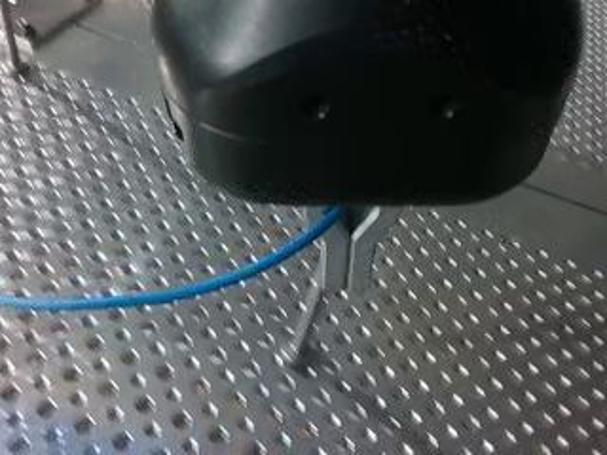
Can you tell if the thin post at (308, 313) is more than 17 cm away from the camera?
Yes
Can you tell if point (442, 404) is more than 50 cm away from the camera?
No
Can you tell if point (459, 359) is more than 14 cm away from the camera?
Yes
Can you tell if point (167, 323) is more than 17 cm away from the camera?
Yes
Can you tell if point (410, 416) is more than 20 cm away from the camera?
Yes
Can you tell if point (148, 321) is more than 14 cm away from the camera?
Yes
